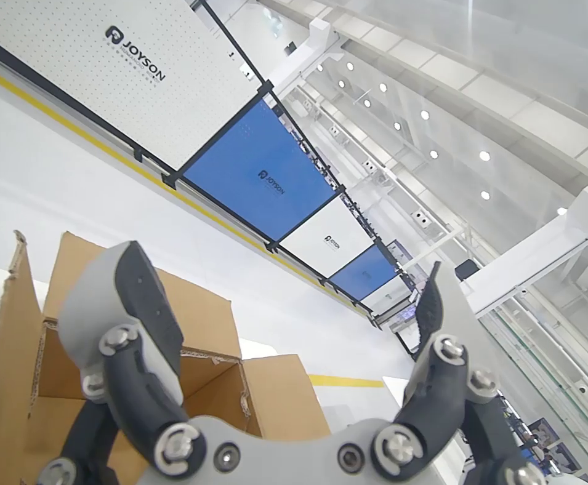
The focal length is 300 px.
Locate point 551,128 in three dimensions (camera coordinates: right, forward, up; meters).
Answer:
(5.757, 6.358, 2.563)

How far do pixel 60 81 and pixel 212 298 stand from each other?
7.040ft

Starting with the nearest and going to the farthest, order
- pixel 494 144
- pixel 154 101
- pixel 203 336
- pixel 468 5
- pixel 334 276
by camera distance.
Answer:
1. pixel 203 336
2. pixel 154 101
3. pixel 334 276
4. pixel 468 5
5. pixel 494 144

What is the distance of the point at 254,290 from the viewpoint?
8.680 ft

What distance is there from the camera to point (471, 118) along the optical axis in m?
7.742

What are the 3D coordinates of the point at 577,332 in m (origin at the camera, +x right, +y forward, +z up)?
(7.459, 7.284, -2.354)

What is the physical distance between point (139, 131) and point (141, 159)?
234mm

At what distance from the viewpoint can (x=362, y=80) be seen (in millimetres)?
8473

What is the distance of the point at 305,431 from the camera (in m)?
0.454

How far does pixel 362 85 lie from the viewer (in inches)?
336.30

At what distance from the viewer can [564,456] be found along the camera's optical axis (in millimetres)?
6170

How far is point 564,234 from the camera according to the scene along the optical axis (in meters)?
6.112

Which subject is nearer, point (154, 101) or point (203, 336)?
point (203, 336)

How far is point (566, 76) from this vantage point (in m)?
5.954

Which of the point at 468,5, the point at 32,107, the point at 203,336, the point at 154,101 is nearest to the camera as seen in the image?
the point at 203,336

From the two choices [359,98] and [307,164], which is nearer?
[307,164]

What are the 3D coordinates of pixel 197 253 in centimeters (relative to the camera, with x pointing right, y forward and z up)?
(-72.7, 220.2, -8.1)

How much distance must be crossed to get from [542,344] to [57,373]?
33.609 feet

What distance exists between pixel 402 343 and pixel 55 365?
309.81 inches

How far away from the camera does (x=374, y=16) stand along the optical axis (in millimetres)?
7836

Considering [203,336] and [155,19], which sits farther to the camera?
[155,19]

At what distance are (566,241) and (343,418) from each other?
6629mm

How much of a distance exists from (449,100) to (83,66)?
8583 millimetres
